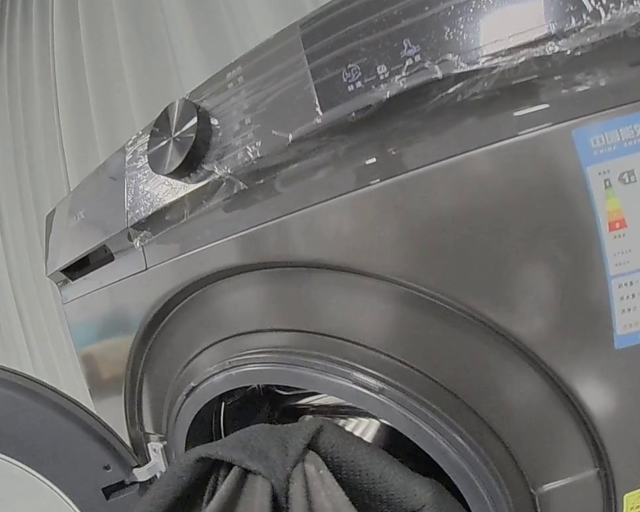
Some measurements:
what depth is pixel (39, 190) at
I'd say 109.5 centimeters.
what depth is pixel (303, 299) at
I'd say 22.2 centimeters.
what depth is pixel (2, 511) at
I'd say 19.8 centimeters.
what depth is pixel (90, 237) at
I'd say 29.4 centimeters.
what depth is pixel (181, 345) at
I'd say 28.1 centimeters.
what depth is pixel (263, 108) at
I'd say 20.5 centimeters.
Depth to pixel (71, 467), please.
25.6 centimeters.
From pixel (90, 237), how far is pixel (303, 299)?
Approximately 23.0 centimeters.
